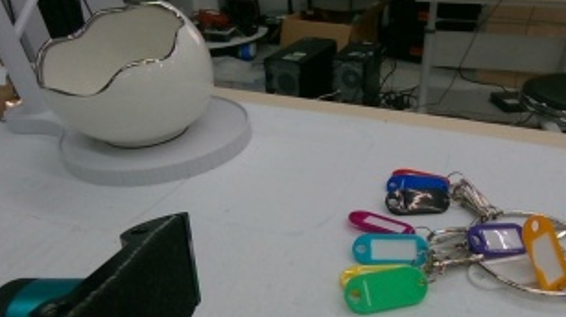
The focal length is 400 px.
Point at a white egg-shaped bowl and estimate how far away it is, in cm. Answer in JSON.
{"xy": [124, 74], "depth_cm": 28.1}
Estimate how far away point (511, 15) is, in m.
1.923
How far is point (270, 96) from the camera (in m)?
0.523
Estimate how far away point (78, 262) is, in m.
0.248
